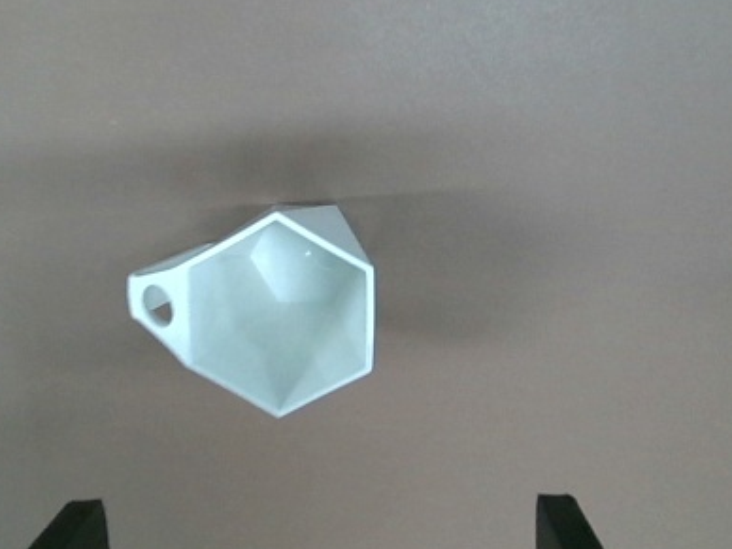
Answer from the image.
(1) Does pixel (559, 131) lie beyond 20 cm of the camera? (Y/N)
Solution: Y.
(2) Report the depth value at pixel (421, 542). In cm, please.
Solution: That's 43.8 cm.
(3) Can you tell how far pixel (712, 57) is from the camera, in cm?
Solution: Approximately 35.5 cm.
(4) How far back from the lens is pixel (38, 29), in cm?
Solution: That's 36.4 cm.
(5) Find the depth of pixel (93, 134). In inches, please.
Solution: Roughly 14.9 in.
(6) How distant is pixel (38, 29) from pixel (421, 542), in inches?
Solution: ~13.9 in
